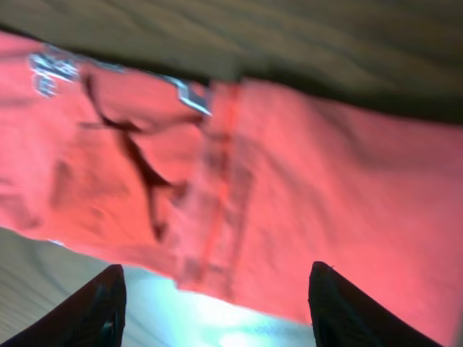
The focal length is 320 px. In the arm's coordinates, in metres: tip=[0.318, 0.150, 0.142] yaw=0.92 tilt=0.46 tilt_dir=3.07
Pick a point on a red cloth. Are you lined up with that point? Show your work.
Red cloth: at (270, 187)
Where the gripper would land: (265, 215)
Gap right in the image ~ 0.002 m
Gap up in the image ~ 0.018 m
Image right, in the arm's axes = (cos(yaw), sin(yaw)) = (cos(0.92), sin(0.92)) = (0.606, 0.796)
Image up, in the arm's axes = (-sin(yaw), cos(yaw)) = (-0.796, 0.606)
Move = gap right * image right + gap up * image up = 0.002 * (0.606, 0.796) + 0.018 * (-0.796, 0.606) = (-0.013, 0.012) m
Goal = tip + move = (0.318, 0.150) + (-0.013, 0.012) = (0.305, 0.162) m
Distance to move = sqrt((-0.013)**2 + 0.012**2) = 0.018 m
Lined up (within 0.02 m)? 0.018 < 0.02, so yes
